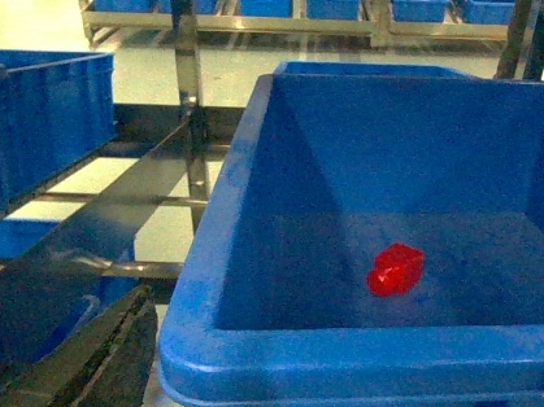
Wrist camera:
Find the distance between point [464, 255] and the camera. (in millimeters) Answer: 544 millimeters
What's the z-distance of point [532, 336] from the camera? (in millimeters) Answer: 161 millimeters
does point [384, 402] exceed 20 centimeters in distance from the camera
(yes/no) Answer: no
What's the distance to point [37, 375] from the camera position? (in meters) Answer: 0.078 meters
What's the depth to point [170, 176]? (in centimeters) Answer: 90.6 centimeters
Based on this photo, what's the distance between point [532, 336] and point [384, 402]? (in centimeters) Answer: 5.3 centimeters
